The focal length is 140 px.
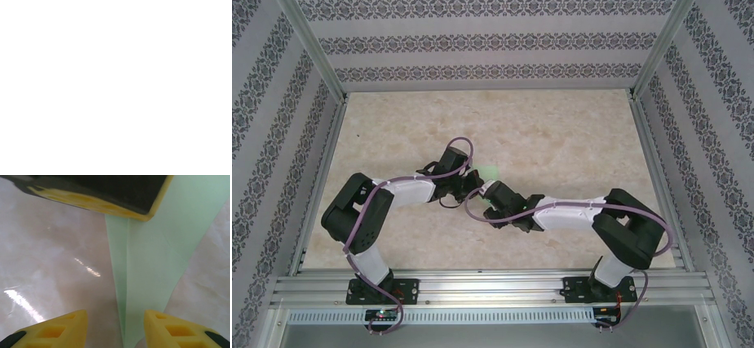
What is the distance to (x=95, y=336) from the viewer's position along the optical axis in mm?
110

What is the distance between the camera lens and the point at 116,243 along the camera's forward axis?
0.12 meters

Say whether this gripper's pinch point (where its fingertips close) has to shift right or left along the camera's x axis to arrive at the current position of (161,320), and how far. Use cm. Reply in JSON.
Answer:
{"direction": "right", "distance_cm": 2.3}

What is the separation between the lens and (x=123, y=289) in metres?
0.12

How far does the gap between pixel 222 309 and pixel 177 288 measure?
4.3 cm

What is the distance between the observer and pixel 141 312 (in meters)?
0.12

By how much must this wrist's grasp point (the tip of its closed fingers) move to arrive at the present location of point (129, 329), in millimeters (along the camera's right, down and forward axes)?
(11, 17, 19)

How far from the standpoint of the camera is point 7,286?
4.34 inches

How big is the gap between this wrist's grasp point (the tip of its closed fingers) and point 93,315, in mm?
26

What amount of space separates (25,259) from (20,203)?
0.160 feet

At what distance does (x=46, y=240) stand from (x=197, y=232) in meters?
0.13

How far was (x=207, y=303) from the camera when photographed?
12.0 cm

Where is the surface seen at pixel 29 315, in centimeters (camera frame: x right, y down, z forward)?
(-6.6, 4.1, 10.9)

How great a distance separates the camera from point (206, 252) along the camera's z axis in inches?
4.95

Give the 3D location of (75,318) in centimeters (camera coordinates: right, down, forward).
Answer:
(-2.2, 3.0, 7.6)

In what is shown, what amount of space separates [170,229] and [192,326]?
0.09 metres

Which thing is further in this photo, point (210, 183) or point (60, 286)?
point (210, 183)

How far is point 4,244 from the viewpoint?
0.11 m

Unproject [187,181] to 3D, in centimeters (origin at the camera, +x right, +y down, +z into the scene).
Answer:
(6.9, -7.7, 13.2)

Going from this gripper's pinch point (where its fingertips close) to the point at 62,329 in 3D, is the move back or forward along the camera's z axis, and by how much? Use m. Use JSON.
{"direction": "back", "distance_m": 0.024}

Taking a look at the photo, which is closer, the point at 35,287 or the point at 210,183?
the point at 35,287

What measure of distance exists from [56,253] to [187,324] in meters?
0.10

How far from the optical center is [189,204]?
5.11 inches

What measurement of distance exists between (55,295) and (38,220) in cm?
6.4
